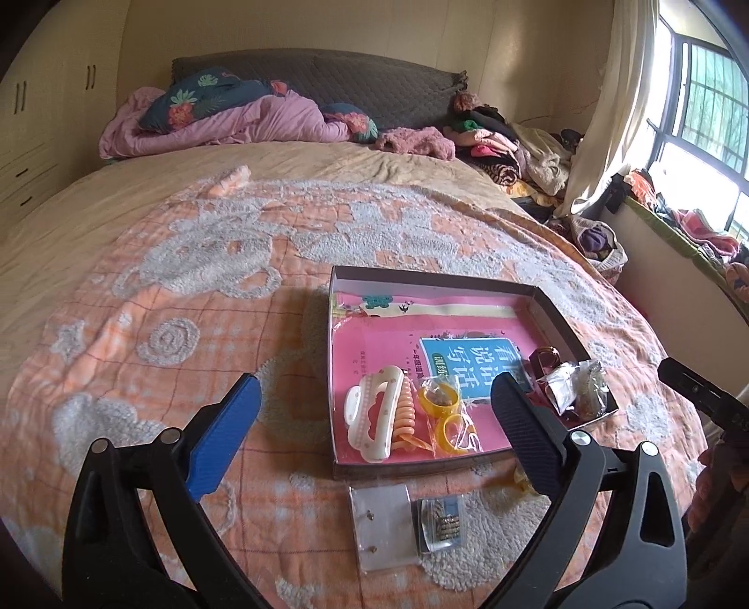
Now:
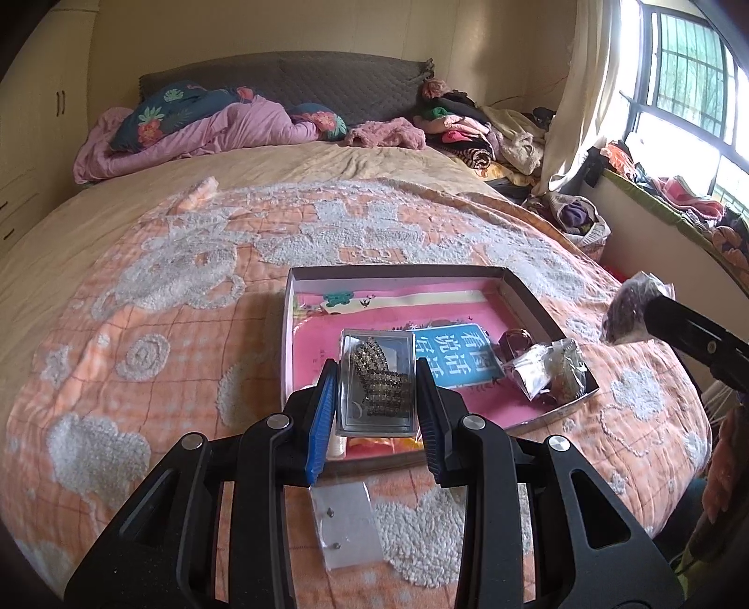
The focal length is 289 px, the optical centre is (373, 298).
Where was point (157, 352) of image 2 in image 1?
[184, 338]
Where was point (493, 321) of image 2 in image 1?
[523, 338]
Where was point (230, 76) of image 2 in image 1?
[263, 67]
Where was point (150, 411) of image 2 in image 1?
[174, 399]
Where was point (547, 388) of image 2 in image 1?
[572, 405]
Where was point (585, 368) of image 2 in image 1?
[607, 389]
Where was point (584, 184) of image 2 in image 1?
[605, 210]
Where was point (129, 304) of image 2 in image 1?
[155, 285]
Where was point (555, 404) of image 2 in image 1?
[578, 421]
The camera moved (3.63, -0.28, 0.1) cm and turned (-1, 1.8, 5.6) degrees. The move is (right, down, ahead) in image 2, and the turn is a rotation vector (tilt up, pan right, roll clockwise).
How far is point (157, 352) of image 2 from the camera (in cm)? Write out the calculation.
In image 1: (184, 338)
Lens distortion: too large to triangulate
Depth ≈ 24.4 cm
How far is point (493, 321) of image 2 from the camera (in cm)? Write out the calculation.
In image 1: (523, 338)
Lens distortion: too large to triangulate
Depth ≈ 34.8 cm
